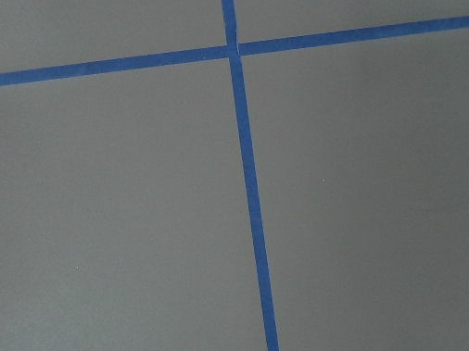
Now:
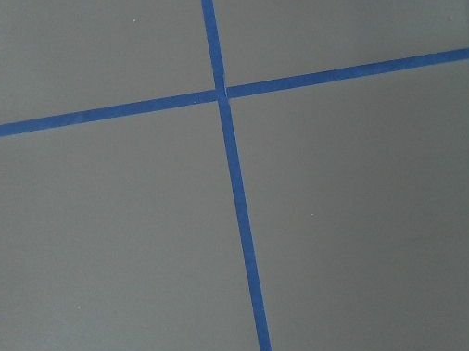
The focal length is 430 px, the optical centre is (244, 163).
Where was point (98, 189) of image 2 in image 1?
[100, 146]
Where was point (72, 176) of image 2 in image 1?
[73, 131]
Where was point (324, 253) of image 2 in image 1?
[333, 221]
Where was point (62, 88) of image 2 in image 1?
[64, 37]
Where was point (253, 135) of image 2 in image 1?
[265, 96]
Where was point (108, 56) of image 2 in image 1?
[114, 5]
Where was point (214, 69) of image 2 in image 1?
[226, 24]
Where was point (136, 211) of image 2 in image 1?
[140, 171]
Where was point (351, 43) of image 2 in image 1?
[372, 2]
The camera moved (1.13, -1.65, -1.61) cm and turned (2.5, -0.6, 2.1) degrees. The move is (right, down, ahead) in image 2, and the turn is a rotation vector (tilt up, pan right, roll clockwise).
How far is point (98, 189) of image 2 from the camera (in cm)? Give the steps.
Same point in image 1: (100, 146)
Lens distortion: small
With the camera's turn undone = (100, 146) rotated by (-2.5, 0.6, -2.1) degrees = (105, 170)
Parallax in y = 170 - 189 = -19 px
Pixels from centre = 170 - 163 = 7 px
Depth = (focal length * move down - pixels from centre * move ahead) / parallax = (430 * (-1.65) - 7 * (-1.61)) / (-19) = (-709.5 - (-11.27)) / (-19) = -698.23 / (-19) = 36.7 cm
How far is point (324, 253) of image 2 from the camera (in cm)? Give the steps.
Same point in image 1: (333, 221)
Lens distortion: small
With the camera's turn undone = (333, 221) rotated by (-2.5, 0.6, -2.1) degrees = (341, 237)
Parallax in x = 341 - 324 = 17 px
Pixels from centre = 341 - 244 = 97 px
Depth = (focal length * move right - pixels from centre * move ahead) / parallax = (430 * 1.13 - 97 * (-1.61)) / 17 = (485.9 - (-156.17)) / 17 = 642.07 / 17 = 37.8 cm
